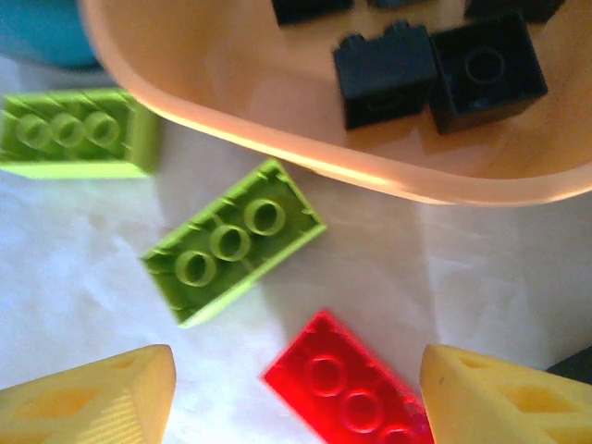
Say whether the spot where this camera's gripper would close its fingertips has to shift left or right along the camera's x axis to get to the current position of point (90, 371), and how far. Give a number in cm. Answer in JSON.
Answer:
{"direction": "left", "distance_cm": 4.3}

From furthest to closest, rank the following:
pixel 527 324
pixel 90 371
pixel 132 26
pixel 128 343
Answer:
pixel 128 343 → pixel 527 324 → pixel 132 26 → pixel 90 371

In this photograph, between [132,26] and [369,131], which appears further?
[369,131]

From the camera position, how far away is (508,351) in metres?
0.13

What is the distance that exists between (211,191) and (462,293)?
0.11 metres

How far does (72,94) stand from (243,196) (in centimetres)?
8.7

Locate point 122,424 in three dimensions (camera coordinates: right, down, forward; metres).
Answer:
(-0.032, 0.037, 0.067)

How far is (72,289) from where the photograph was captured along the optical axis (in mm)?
164

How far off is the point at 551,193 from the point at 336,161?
4.7 cm

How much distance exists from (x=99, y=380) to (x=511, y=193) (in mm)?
94

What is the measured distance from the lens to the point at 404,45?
4.66 inches

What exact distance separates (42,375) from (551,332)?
0.21m

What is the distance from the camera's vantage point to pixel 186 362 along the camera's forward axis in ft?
0.50

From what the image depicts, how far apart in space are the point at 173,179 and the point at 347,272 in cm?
8.7

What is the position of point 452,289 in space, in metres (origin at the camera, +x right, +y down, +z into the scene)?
(0.060, 0.024, 0.139)

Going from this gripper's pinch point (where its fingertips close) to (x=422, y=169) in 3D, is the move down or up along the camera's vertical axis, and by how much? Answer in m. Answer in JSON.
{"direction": "up", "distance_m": 0.048}

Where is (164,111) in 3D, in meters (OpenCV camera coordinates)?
(-0.034, -0.030, 0.094)

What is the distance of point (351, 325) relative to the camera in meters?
0.14

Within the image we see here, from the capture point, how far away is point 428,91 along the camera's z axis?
12.5 centimetres

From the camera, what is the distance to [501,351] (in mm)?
134

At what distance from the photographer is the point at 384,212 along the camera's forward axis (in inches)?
5.79

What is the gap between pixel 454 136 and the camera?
14.3cm

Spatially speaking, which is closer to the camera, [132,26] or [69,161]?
[132,26]

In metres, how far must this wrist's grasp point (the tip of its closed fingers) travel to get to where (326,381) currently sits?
0.04

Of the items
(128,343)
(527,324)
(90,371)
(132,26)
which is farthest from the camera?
(128,343)

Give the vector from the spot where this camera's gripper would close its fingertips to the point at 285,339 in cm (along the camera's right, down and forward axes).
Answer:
(-0.5, 1.1, 5.3)

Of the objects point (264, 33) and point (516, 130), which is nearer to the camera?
point (516, 130)
